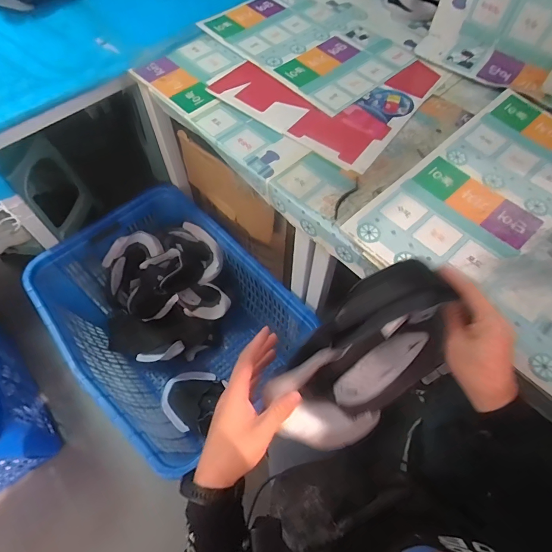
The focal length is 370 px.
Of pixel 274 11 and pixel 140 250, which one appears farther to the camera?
pixel 140 250

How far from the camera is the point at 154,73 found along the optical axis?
862mm

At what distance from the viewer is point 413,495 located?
590 millimetres

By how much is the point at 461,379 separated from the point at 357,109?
0.605 m

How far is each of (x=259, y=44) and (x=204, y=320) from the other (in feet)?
2.784

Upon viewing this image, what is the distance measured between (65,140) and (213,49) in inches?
59.61

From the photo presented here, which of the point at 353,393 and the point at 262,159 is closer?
the point at 353,393

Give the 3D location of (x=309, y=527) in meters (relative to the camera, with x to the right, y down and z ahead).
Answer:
(0.053, 0.397, 0.585)

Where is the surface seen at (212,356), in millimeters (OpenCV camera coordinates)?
(-229, 287, 1330)

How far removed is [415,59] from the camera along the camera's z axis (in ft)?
2.917

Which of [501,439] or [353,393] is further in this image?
[501,439]

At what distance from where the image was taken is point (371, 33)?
36.82 inches

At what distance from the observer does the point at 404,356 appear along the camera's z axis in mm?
518

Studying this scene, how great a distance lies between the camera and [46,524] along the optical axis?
1.065 m

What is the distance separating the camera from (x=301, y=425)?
509mm

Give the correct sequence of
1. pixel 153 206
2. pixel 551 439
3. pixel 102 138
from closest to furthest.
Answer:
pixel 551 439
pixel 153 206
pixel 102 138

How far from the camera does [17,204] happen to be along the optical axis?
0.931 m

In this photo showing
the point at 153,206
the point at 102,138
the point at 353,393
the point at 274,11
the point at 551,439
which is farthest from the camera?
the point at 102,138

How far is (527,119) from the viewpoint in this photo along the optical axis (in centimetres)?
79.6

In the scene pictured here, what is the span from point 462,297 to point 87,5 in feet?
3.916

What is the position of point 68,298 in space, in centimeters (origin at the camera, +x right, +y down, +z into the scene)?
(-64.3, 7.1, 115.2)

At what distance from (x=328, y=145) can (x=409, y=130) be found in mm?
175

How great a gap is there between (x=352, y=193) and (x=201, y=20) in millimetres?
644
